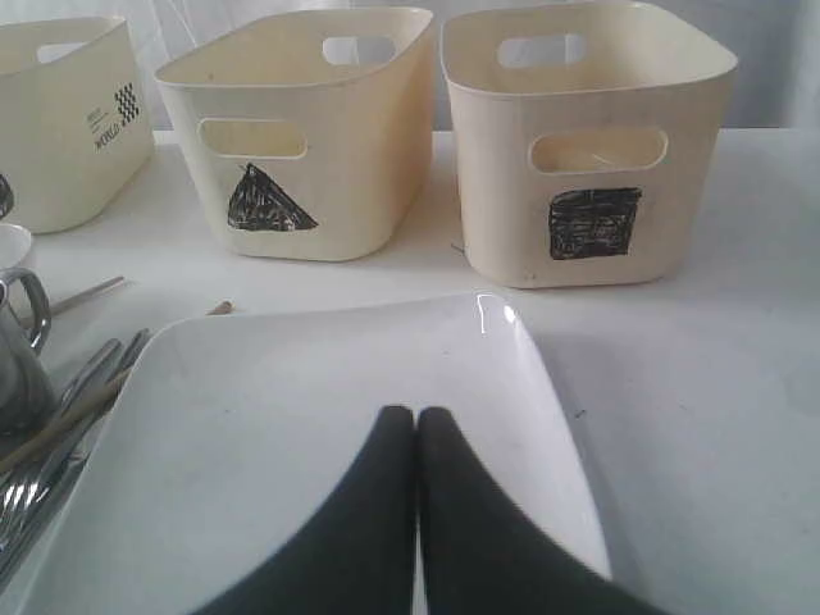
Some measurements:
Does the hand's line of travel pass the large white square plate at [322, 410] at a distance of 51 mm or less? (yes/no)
no

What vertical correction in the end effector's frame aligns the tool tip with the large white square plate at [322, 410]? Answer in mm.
Shift 104 mm down.

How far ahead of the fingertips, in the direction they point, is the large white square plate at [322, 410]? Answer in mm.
Looks like 184 mm.

